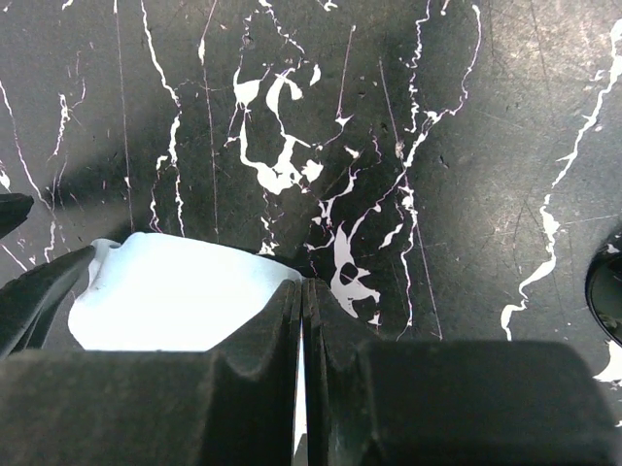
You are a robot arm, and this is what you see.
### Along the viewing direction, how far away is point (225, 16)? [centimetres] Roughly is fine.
12

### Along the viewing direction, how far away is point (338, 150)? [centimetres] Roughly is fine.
13

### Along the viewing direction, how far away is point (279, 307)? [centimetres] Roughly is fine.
11

